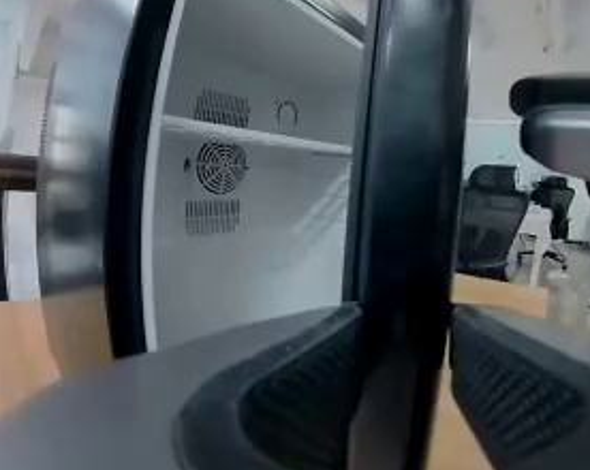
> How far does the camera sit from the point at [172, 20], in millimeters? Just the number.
174
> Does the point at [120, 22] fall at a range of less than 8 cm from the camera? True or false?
false
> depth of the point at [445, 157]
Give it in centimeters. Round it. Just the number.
8
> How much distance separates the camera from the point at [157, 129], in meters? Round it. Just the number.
0.19
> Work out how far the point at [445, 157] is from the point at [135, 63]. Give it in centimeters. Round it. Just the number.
18
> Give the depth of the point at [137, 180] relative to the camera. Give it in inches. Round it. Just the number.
8
